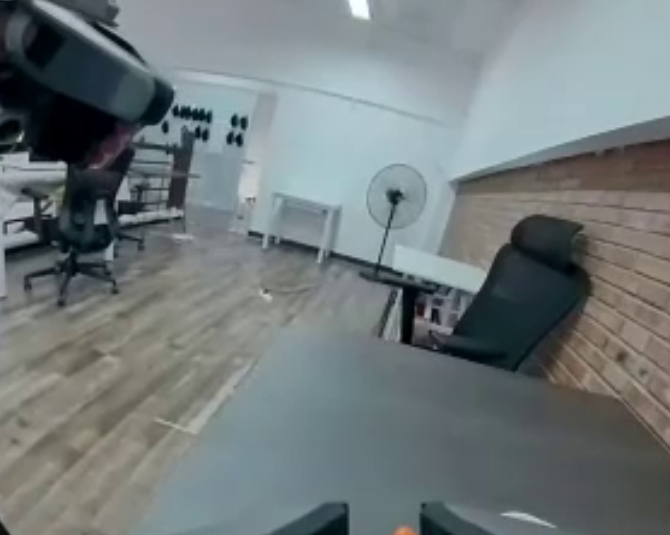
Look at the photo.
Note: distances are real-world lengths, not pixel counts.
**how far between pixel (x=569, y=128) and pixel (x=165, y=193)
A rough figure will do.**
4.5 metres

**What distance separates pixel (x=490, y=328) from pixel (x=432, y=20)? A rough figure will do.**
3.9 metres

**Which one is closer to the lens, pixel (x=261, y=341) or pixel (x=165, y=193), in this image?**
pixel (x=261, y=341)

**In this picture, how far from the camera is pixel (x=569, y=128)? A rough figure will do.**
1.1 metres

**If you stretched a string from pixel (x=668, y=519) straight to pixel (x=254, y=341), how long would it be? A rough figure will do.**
2.1 metres

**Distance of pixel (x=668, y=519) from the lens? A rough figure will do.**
0.3 metres

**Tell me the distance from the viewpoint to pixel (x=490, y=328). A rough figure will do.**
1.3 metres

